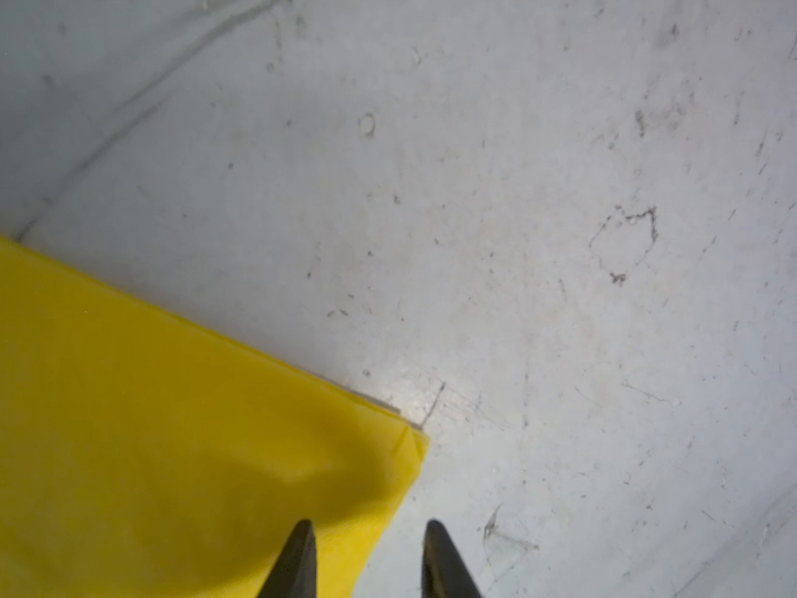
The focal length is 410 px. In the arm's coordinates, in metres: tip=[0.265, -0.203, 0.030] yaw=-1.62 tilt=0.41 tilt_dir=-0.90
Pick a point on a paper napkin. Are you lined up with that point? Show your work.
Paper napkin: pixel (53, 426)
Spot straight below the gripper: (355, 516)
Error right in the picture ≈ -0.061 m
Error up in the picture ≈ 0.033 m
Picture right, in the arm's axes = (cos(yaw), sin(yaw)) = (cos(-1.62), sin(-1.62)) = (-0.049, -0.999)
Picture up, in the arm's axes = (-sin(yaw), cos(yaw)) = (0.999, -0.049)
Move = error right × picture right + error up × picture up = -0.061 × (-0.049, -0.999) + 0.033 × (0.999, -0.049) = (0.036, 0.059) m
Target = tip + move = (0.265, -0.203) + (0.036, 0.059) = (0.301, -0.144) m
Distance to move = √(0.036² + 0.059²) = 0.069 m
Lined up (within 0.02 m)? 0.069 ≥ 0.02, so no
